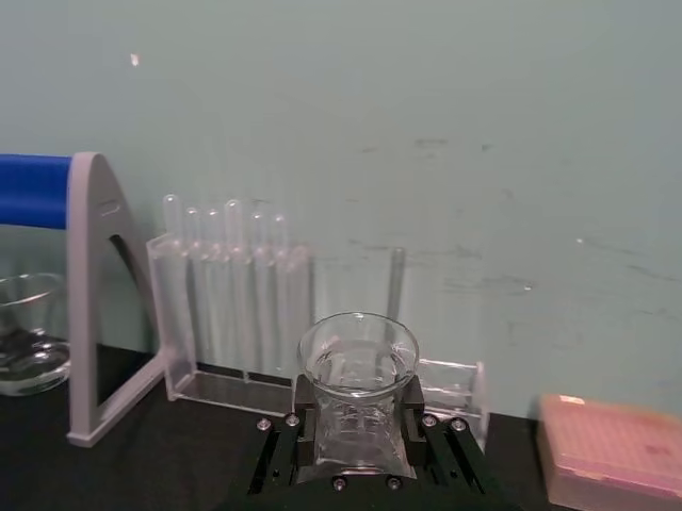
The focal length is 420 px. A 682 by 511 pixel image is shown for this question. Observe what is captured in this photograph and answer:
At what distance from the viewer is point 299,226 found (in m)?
0.442

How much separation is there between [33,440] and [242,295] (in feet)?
0.803

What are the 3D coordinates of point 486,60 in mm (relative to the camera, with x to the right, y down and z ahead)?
(123, -162, 345)

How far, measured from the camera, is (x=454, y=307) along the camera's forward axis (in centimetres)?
42.6

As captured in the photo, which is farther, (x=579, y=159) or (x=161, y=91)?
(x=161, y=91)

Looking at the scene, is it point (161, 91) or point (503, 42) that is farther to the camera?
point (161, 91)

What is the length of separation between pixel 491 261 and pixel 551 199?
76mm

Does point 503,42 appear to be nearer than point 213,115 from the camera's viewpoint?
Yes

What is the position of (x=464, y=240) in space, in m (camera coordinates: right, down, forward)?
(0.120, -0.015, 0.401)

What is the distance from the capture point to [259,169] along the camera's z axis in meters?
0.432

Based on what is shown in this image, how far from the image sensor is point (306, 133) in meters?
0.405

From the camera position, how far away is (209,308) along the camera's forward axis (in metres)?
0.500

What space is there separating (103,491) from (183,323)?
0.171 metres

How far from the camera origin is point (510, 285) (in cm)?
40.3

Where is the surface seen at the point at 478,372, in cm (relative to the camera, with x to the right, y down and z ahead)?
(14.1, 11.6, 41.8)

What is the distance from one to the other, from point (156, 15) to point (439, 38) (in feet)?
0.899

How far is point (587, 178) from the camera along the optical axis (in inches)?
13.97

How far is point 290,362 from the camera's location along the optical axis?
0.503 metres

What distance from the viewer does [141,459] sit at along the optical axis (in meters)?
0.388

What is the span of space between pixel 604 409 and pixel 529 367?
0.237 ft

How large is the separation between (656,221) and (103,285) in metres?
0.606
